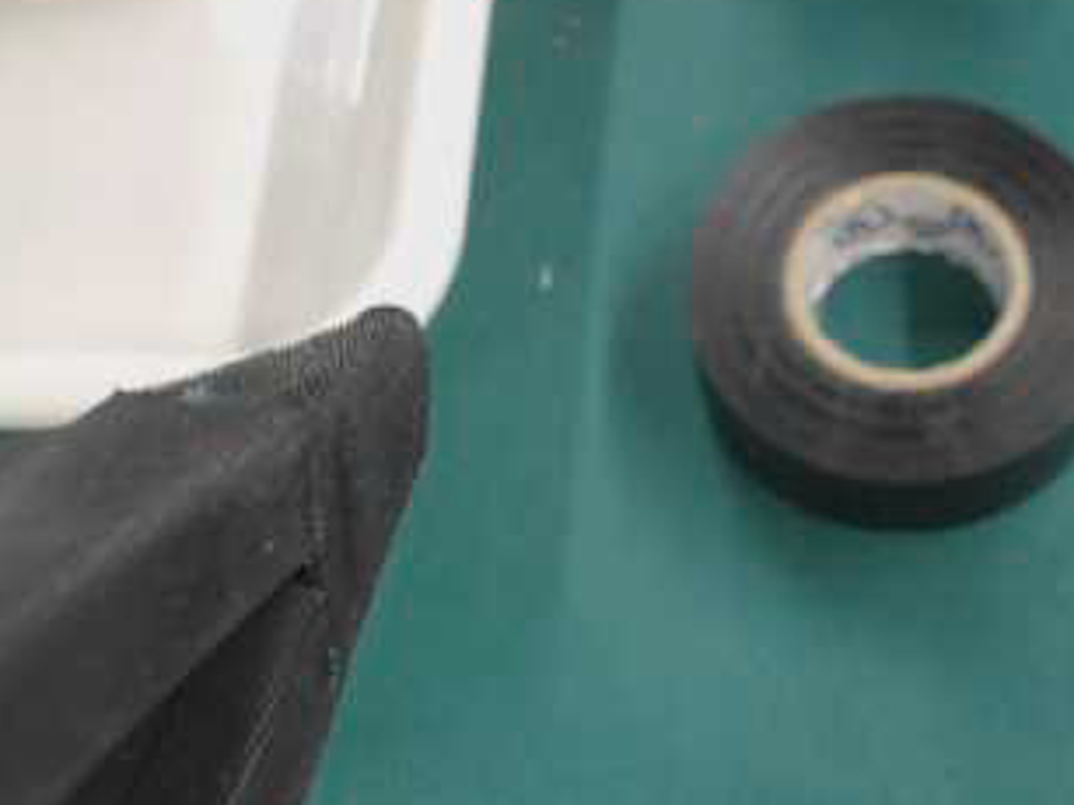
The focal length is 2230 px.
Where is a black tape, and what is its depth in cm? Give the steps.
Pixel: (879, 456)
Edges: (909, 99), (909, 526)
Apparent span = 526 - 99 = 427 px
Real span ≈ 6.7 cm
Depth = focal length · real span / apparent span = 2230 · 6.7 / 427 = 35.0 cm
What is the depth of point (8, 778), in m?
0.096
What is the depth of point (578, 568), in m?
0.332
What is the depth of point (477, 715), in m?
0.322
